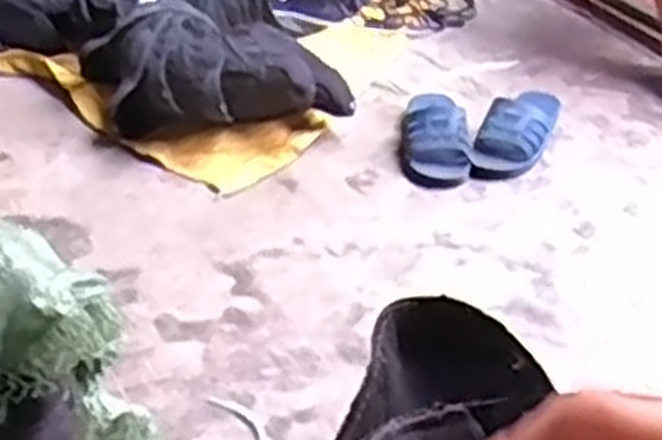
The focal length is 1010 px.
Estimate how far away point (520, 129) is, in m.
1.47
